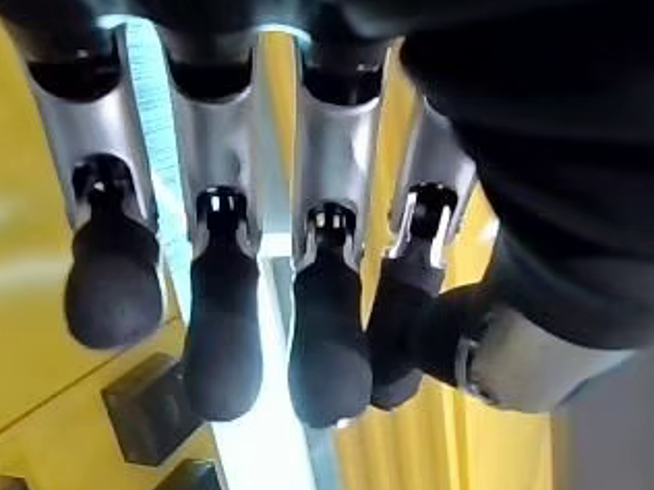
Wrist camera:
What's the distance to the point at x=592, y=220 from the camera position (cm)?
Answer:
approximately 7.4 centimeters
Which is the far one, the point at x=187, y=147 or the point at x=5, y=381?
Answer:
the point at x=5, y=381
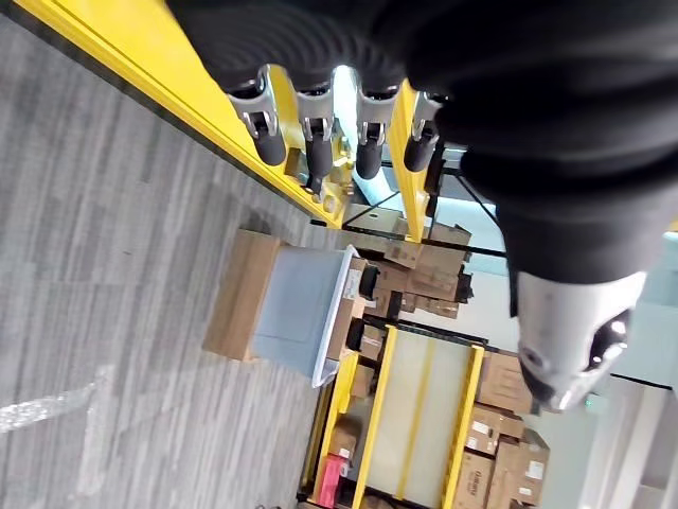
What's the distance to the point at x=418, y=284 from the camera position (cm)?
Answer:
approximately 277.7 centimeters
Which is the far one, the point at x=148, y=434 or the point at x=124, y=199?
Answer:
the point at x=148, y=434
